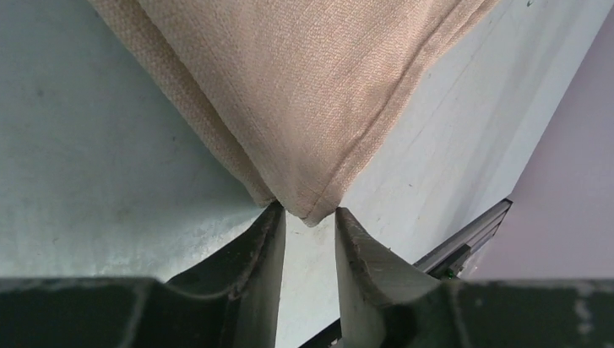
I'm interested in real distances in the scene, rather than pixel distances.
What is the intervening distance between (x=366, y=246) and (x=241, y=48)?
6.6cm

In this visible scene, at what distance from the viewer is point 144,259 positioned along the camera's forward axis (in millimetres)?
119

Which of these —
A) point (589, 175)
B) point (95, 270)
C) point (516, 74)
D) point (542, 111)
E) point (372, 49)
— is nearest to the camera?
point (95, 270)

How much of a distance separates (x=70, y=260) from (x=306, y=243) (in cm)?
11.3

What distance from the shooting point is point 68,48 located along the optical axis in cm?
7.8

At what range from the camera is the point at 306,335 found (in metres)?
0.253

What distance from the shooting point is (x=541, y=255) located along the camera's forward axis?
64.6 centimetres

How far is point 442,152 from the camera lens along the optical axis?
27.7 cm

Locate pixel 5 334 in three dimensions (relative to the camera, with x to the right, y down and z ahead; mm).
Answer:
(-26, 14, 32)

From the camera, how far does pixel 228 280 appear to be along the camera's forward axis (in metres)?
0.076

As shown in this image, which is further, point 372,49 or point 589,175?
point 589,175

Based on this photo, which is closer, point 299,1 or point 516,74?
point 299,1

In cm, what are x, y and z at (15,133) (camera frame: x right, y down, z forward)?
(-6.2, -0.9, 7.8)

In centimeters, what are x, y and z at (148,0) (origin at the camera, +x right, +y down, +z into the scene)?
(-3.5, -3.8, 8.0)

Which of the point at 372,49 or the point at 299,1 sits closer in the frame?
the point at 299,1

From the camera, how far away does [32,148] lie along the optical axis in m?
0.082

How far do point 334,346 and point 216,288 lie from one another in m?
0.266

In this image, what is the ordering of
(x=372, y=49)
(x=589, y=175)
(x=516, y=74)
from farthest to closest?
(x=589, y=175), (x=516, y=74), (x=372, y=49)

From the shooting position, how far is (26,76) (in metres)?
0.075

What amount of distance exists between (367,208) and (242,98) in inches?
5.37

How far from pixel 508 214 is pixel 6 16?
75.9cm

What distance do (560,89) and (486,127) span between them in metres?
0.274

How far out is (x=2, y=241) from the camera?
0.284ft
